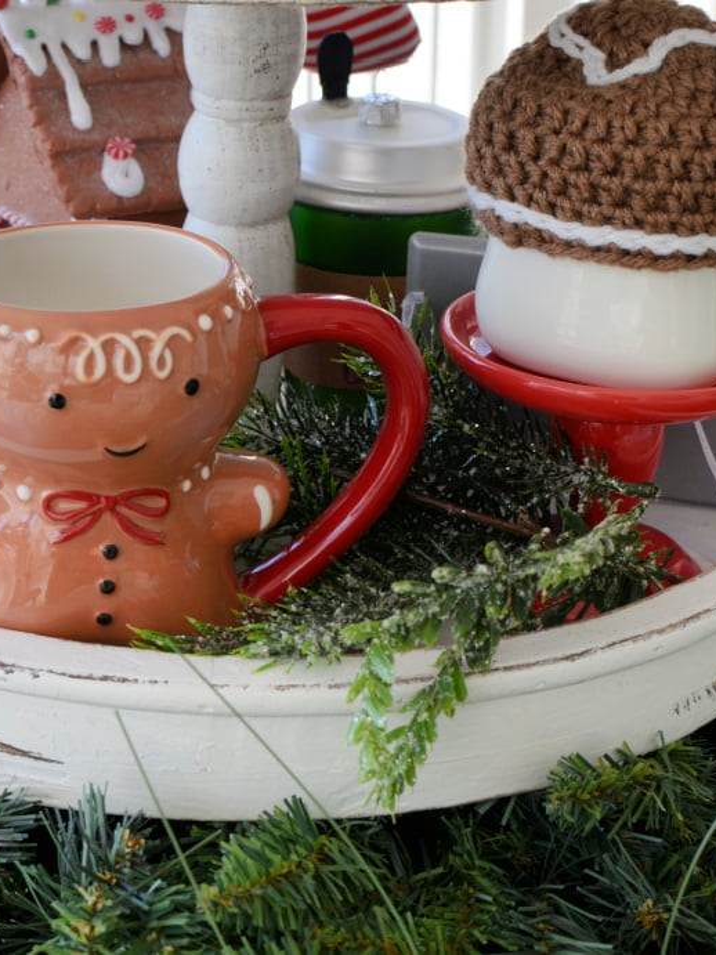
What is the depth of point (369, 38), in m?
0.81
